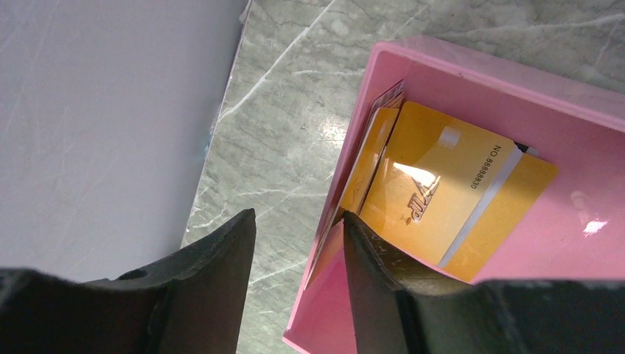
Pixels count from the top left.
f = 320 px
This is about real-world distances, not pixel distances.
The vector from the point at (549, 33) to the point at (430, 221) has a length of 104 mm.
Of the point at (138, 167) and the point at (108, 19), the camera is closer to the point at (108, 19).
The distance from the camera to the point at (549, 33) comes out to 134 mm.
distance from the point at (138, 167) to the point at (78, 219) is roughly 53 mm
In camera coordinates, the point at (78, 219) has a depth of 222 mm.
